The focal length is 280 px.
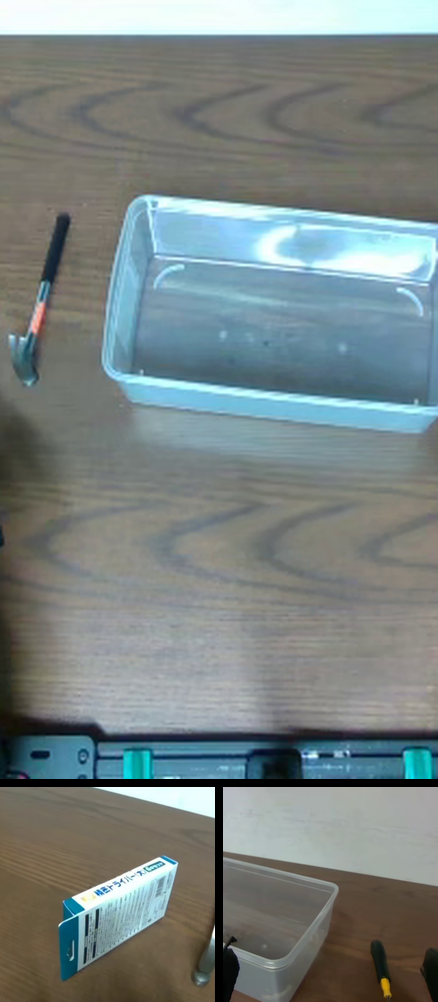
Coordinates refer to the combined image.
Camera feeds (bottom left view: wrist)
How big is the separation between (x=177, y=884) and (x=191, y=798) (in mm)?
267

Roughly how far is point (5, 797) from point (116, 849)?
0.868 ft

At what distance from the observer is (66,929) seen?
22.1 centimetres

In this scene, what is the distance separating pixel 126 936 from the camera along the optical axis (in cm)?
30.2

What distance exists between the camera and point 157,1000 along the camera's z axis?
260 millimetres

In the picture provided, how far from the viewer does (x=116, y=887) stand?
25.4 centimetres

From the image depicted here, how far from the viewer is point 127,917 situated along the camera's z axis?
280 mm

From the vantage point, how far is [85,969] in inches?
10.83

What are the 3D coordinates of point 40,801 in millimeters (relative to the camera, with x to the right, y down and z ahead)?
(-134, -186, 544)

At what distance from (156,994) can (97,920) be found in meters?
0.092

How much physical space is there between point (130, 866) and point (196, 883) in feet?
0.325

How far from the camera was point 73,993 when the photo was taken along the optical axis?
25.4cm

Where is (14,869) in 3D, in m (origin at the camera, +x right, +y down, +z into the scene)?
(-0.128, -0.035, 0.376)

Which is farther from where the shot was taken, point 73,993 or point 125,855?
point 125,855

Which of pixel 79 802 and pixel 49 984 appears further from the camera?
pixel 79 802

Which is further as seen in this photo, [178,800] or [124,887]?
[178,800]

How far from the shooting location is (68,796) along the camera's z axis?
0.577 meters
